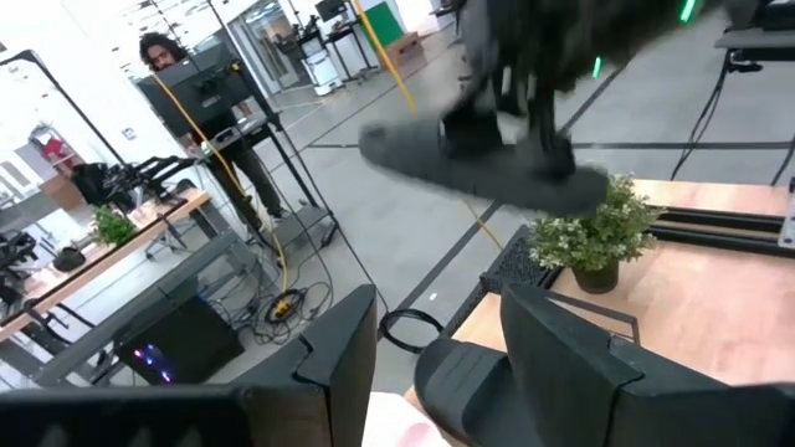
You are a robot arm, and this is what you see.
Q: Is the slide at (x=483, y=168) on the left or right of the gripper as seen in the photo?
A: Right
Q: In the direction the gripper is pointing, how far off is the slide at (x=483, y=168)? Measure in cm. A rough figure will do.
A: 22 cm
